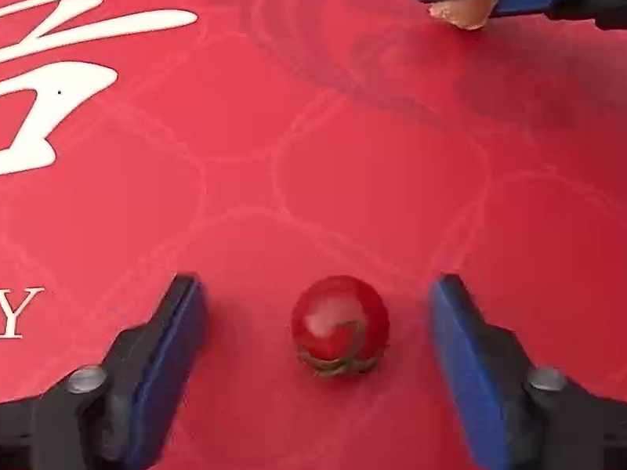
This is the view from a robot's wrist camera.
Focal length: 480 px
narrower than 0.41 inches, the small red tomato at [339, 327]? Reply YES or NO.
NO.
The walnut at [461, 12] and the small red tomato at [339, 327]: distance? Roughly is fine. Don't use digits.
Six inches.
The red tablecloth at [249, 116] is how far from the camera? Roughly is fine. Don't use digits.
Seven inches.
